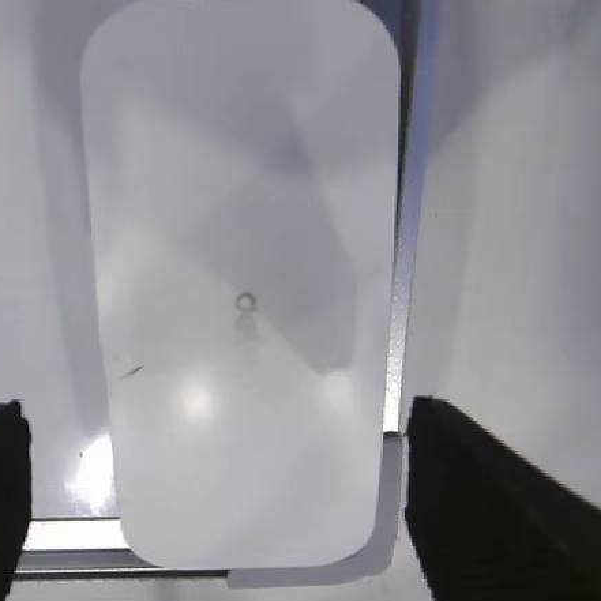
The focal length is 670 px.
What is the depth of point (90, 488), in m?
0.188
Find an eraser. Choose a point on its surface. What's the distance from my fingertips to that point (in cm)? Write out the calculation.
Where the fingertips would meet: at (217, 442), depth ~ 12.1 cm
Eraser: at (241, 280), depth ~ 13.6 cm
Ahead = object depth - fingertip depth = 13.6 - 12.1 = 1.5 cm
Right of the fingertips ~ 0.5 cm
Down from the fingertips ~ -3.0 cm
Total distance = sqrt(ahead**2 + right**2 + down**2) = sqrt(1.5**2 + 0.5**2 + (-3.0)**2) = 3.4 cm
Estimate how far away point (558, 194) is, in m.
0.176
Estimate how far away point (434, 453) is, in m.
0.106
